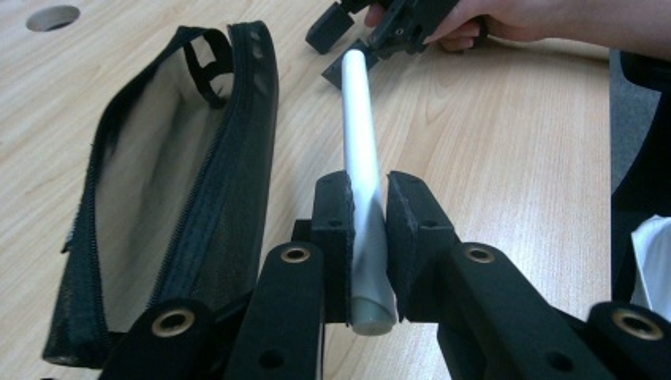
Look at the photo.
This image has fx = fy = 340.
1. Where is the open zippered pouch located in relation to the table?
The open zippered pouch is resting on top of the table.
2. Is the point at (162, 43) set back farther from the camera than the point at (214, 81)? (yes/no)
Yes.
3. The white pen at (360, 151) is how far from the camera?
Approximately 5.2 inches.
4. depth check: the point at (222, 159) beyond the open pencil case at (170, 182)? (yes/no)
No.
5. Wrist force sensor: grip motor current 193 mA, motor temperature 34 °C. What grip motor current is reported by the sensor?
193 mA
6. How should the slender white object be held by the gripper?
Gently but firmly, around its middle.
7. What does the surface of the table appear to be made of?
The table surface appears to be made of light wood or a wood-effect laminate.
